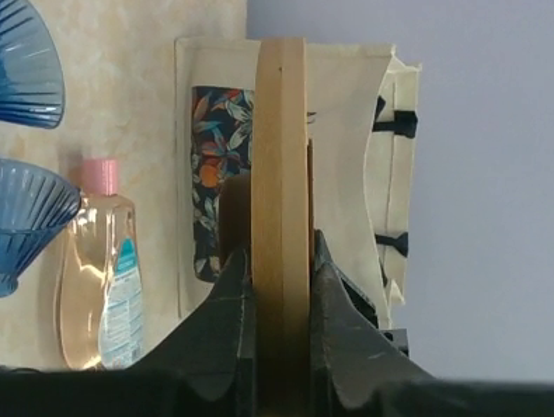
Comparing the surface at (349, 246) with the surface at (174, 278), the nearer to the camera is the surface at (349, 246).
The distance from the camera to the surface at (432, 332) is 0.82 m.
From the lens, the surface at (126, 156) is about 0.56 m away.
